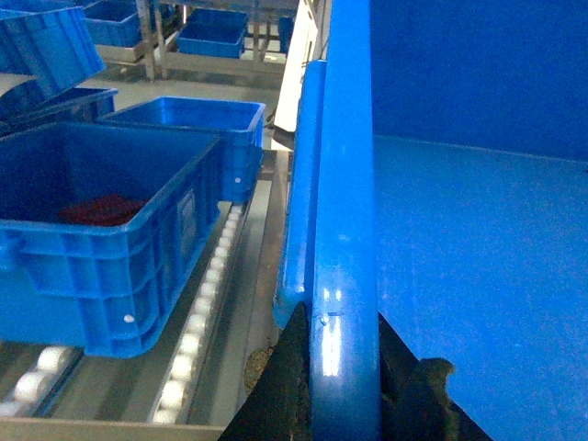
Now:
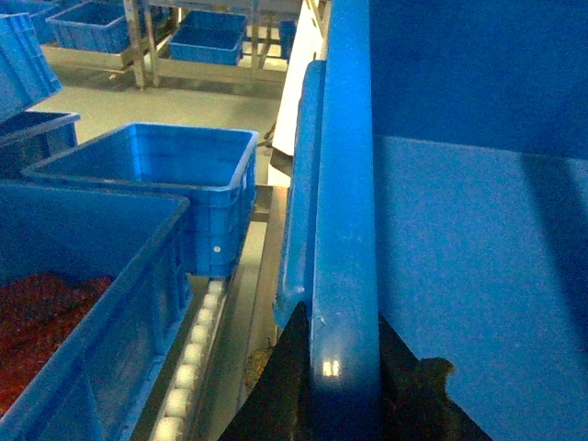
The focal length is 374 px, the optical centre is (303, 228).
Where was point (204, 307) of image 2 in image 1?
[228, 220]
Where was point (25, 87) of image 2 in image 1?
[81, 64]
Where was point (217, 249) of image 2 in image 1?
[237, 180]
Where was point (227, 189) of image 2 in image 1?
[246, 131]
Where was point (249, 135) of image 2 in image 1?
[257, 106]
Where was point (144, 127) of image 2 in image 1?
[171, 100]
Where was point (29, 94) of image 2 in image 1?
[84, 69]
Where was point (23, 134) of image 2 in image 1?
[78, 101]
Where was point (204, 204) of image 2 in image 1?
[229, 143]
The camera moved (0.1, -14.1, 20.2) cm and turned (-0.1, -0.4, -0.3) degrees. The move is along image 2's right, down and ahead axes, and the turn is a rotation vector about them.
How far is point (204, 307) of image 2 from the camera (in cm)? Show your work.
Match in image 1: (228, 220)
Lens distortion: small
With the camera's turn undone = (228, 220) rotated by (0.1, 0.4, 0.3) degrees = (231, 219)
Shift in y = 219 - 307 = -88 px
Pixels from centre = 219 - 228 = -9 px
Depth = (focal length · move down - pixels from centre · move ahead) / shift = (374 · (-14.1) - (-9) · 20.2) / (-88) = (-5273.4 - (-181.8)) / (-88) = -5091.6 / (-88) = 57.9 cm
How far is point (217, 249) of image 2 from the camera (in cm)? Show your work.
Match in image 1: (237, 180)
Lens distortion: small
With the camera's turn undone = (237, 180) rotated by (0.1, 0.4, 0.3) degrees = (240, 179)
Shift in y = 179 - 249 = -70 px
Pixels from centre = 179 - 228 = -49 px
Depth = (focal length · move down - pixels from centre · move ahead) / shift = (374 · (-14.1) - (-49) · 20.2) / (-70) = (-5273.4 - (-989.8)) / (-70) = -4283.6 / (-70) = 61.2 cm
